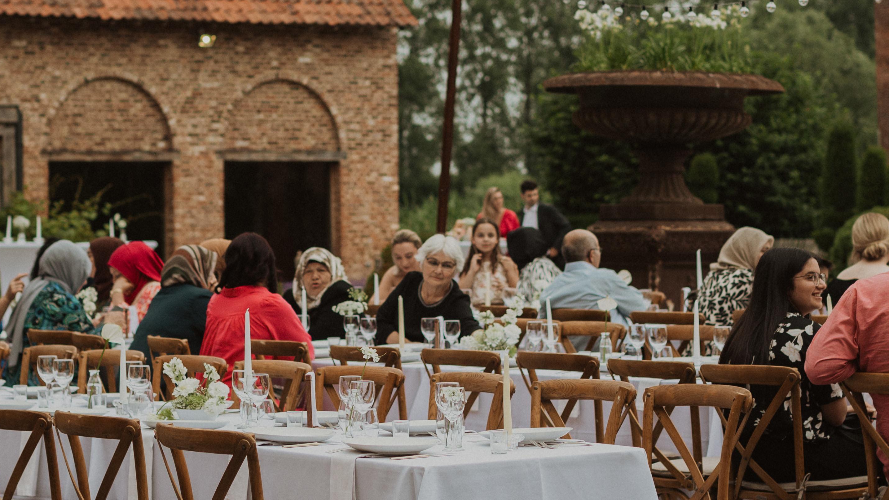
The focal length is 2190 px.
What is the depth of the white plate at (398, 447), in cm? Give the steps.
Edges: (348, 446), (438, 444)
Real span ≈ 26.3 cm
Span in the image = √((438 − 348)² + (446 − 444)²) = 90 px
Depth = focal length × real span / span in the image = 2190 × 26.3 / 90 = 640.0 cm
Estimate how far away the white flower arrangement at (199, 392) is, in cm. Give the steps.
Edges: (169, 389), (231, 390)
Real span ≈ 20.3 cm
Span in the image = √((231 − 169)² + (390 − 389)²) = 62 px
Depth = focal length × real span / span in the image = 2190 × 20.3 / 62 = 717.0 cm
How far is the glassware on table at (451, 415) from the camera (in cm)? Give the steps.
Edges: (451, 381), (451, 450)
Real span ≈ 20.5 cm
Span in the image = 450 − 381 = 69 px
Depth = focal length × real span / span in the image = 2190 × 20.5 / 69 = 650.7 cm
